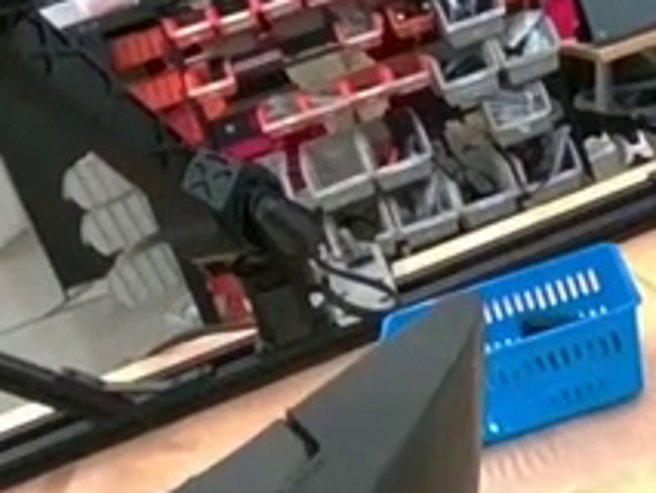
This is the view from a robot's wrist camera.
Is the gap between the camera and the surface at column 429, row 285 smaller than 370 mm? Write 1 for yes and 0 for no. 0
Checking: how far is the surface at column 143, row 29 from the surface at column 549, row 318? 2175 mm.
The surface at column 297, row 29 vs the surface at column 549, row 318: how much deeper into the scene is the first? 1782 mm.
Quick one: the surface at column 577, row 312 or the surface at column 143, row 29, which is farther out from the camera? The surface at column 143, row 29.
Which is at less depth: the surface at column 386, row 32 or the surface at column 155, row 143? The surface at column 155, row 143.
